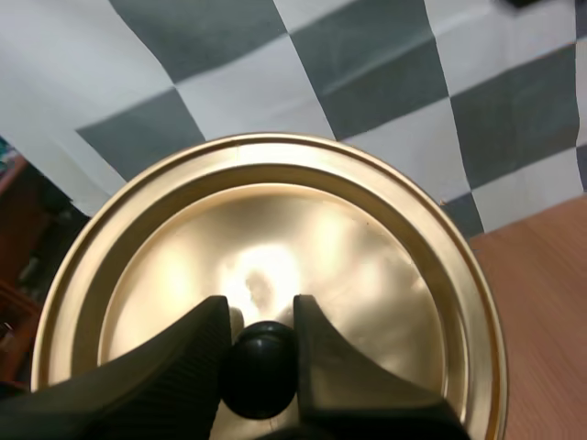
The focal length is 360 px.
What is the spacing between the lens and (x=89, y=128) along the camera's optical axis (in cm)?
46.4

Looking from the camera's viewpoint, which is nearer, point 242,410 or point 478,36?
point 242,410

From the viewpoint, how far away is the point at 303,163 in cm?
15.3

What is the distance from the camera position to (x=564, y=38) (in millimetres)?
436

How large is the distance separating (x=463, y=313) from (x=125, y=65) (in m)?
0.456

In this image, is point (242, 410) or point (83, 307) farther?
point (83, 307)

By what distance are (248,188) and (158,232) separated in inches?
1.74

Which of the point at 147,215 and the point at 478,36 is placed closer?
the point at 147,215

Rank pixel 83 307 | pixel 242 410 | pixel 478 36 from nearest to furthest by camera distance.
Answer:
pixel 242 410
pixel 83 307
pixel 478 36

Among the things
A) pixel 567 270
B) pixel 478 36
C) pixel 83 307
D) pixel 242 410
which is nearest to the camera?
pixel 242 410

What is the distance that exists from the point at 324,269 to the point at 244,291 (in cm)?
3.5

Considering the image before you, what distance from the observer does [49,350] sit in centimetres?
13.7

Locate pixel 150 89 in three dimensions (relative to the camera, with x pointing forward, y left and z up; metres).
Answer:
(0.447, 0.188, 0.164)

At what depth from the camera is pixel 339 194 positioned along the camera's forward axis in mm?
159

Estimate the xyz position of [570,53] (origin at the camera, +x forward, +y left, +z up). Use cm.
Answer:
(44.6, -34.2, 20.9)

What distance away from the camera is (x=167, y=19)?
40.8cm

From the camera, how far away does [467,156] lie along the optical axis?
0.524 m

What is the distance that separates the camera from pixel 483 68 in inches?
17.99

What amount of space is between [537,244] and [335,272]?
0.504 meters

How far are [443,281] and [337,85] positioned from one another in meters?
0.381

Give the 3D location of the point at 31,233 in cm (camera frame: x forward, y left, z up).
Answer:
(302.8, 230.2, -12.2)

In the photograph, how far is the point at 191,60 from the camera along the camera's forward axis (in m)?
0.435
